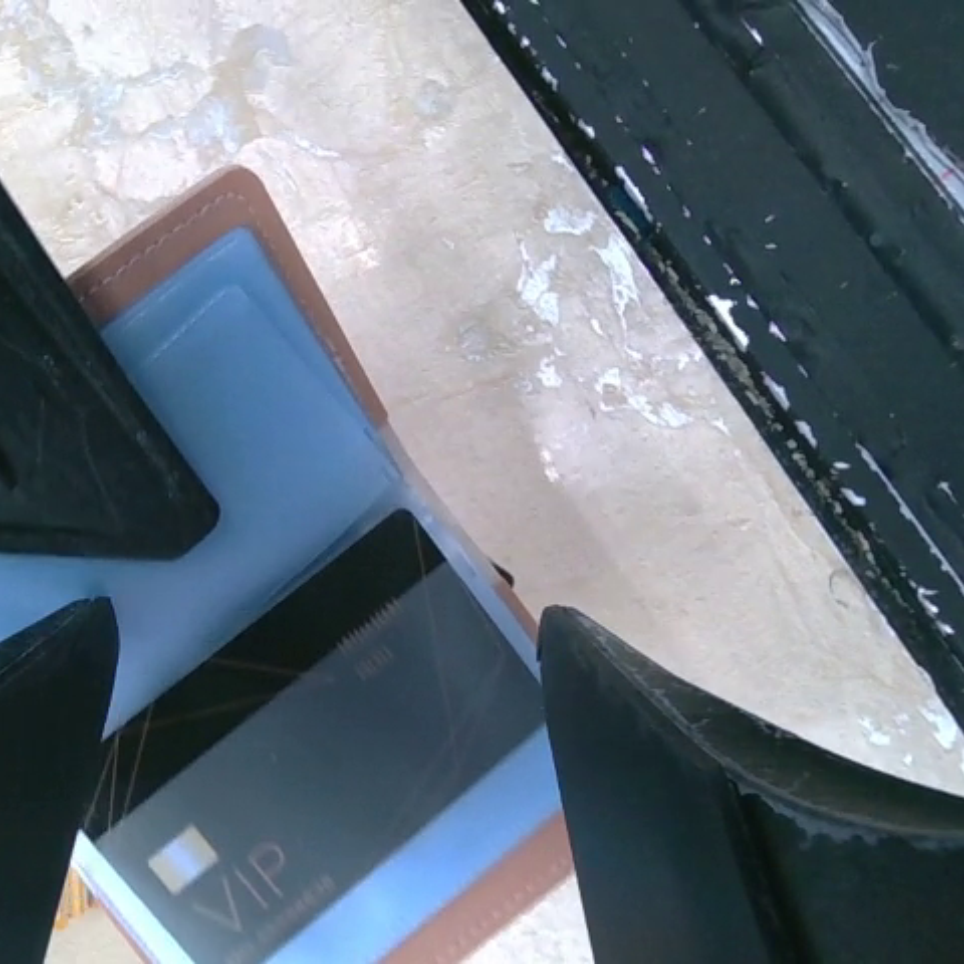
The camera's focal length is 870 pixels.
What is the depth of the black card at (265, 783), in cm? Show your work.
Physical span ≈ 8.3 cm
Endpoints: (134, 891), (481, 608)
Span in pixels = √((481 − 134)² + (891 − 608)²) = 448 px
Distance from the camera = focal length × physical span ÷ span in pixels = 870 × 8.3 ÷ 448 = 16.1 cm
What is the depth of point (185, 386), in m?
0.147
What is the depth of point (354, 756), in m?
0.163
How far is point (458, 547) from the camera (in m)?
0.169
